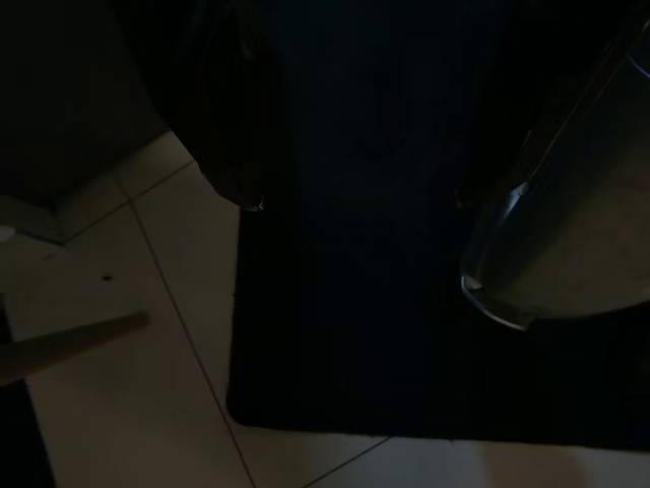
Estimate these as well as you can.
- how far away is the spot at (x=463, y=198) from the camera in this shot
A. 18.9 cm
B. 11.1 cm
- B
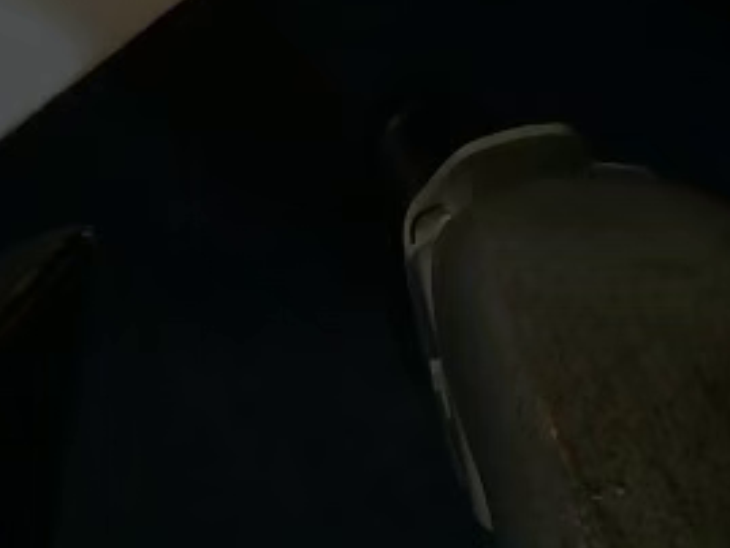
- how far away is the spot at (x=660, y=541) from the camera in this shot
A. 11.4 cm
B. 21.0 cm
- A
